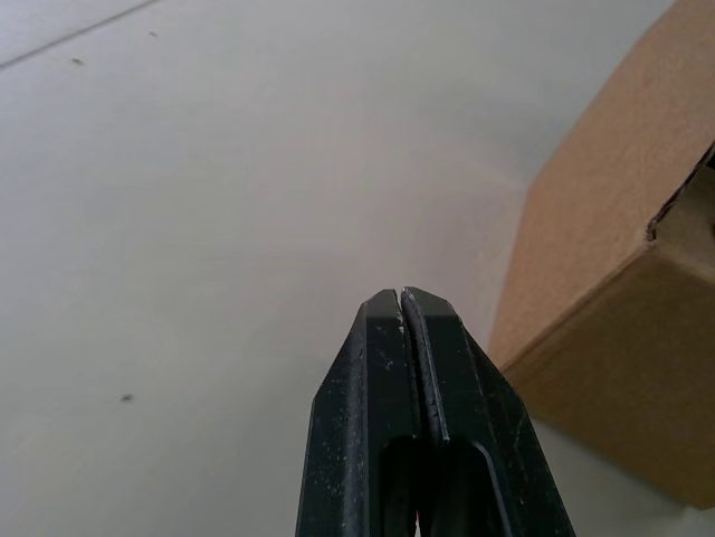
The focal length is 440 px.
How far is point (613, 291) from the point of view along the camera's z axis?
0.08 meters

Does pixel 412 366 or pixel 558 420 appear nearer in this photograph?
pixel 412 366

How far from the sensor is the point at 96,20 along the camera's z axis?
0.18 m

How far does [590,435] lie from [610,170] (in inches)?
2.52

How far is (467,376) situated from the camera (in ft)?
0.21

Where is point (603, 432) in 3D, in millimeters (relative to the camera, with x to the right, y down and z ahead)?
(59, 40, 104)

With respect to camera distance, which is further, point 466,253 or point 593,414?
point 466,253

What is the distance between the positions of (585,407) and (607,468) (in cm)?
2.1

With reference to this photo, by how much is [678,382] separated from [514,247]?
7.1 centimetres

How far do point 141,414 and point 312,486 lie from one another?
0.184 ft

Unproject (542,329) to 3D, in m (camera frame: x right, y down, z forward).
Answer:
(0.038, 0.013, 0.091)

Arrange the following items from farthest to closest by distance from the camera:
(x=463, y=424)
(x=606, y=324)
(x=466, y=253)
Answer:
(x=466, y=253) > (x=606, y=324) > (x=463, y=424)

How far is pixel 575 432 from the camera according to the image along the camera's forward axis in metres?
0.11

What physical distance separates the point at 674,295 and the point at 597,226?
0.86 inches

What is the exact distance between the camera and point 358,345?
7.2cm

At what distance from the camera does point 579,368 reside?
92mm

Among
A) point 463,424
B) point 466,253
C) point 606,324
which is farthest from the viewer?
point 466,253

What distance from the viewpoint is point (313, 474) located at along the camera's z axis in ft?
0.19

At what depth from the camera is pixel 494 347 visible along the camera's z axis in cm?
11.2

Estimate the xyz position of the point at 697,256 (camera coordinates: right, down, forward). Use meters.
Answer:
(0.056, -0.001, 0.071)

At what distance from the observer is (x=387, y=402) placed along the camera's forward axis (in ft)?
0.20

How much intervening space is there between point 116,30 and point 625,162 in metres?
0.19

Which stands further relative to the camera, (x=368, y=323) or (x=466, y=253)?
(x=466, y=253)
